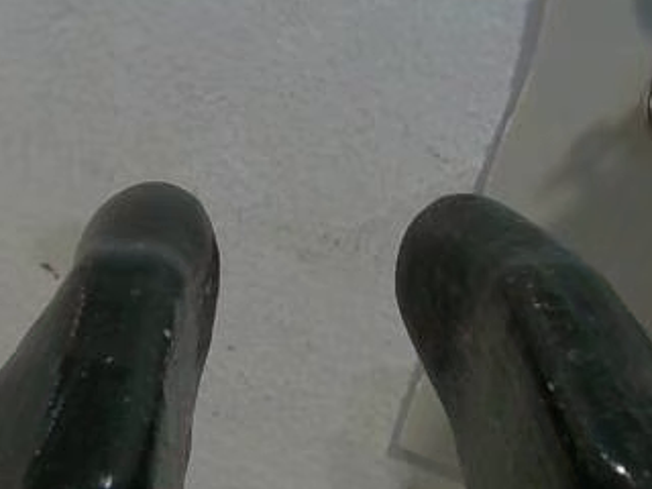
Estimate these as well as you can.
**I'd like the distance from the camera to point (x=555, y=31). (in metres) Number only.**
0.267

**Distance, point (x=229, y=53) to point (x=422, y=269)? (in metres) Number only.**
0.213

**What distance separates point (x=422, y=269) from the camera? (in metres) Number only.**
0.098

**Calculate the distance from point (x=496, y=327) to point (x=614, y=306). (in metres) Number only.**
0.010

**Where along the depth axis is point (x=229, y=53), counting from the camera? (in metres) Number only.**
0.293

